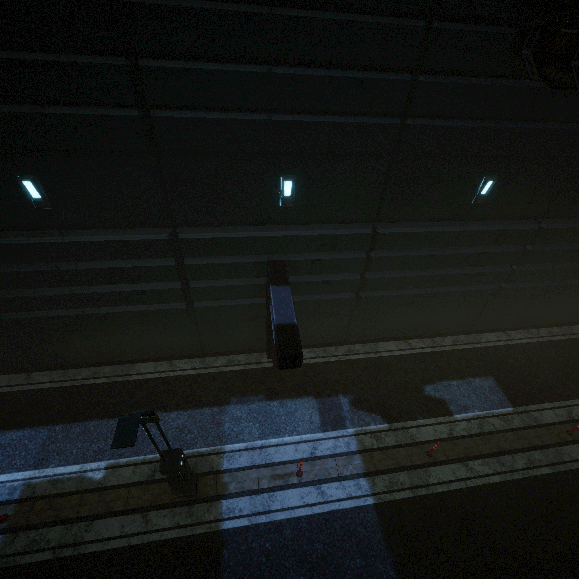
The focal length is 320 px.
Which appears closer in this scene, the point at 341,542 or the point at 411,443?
the point at 341,542

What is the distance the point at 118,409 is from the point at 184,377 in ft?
7.63

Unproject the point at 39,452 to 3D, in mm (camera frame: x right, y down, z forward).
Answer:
(-7780, 5064, 10467)

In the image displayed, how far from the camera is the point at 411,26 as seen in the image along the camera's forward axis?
20.7 ft

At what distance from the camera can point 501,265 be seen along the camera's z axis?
1158 cm

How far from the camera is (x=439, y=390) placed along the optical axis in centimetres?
1250

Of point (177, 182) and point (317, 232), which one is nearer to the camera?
point (177, 182)

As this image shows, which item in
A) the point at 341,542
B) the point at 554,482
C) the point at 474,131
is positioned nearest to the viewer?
the point at 474,131

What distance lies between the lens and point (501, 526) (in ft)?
30.8

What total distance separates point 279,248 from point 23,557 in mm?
10443

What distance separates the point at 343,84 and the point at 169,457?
9.68 meters

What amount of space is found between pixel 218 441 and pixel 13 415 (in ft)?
22.9

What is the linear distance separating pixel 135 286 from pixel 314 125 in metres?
7.16

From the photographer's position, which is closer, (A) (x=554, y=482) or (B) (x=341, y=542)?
(B) (x=341, y=542)

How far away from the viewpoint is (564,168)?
927cm

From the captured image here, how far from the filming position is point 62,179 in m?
7.84

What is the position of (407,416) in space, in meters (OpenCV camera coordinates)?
(4.33, 4.63, 11.70)

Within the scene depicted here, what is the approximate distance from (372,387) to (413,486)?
343cm

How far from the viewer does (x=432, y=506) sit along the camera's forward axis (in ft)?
31.8

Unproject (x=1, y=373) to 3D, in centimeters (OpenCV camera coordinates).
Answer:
(-1062, 308, 1236)

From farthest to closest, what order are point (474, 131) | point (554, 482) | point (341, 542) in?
point (554, 482), point (341, 542), point (474, 131)

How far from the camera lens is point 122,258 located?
9.36 metres

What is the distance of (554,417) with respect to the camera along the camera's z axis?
11.9 meters
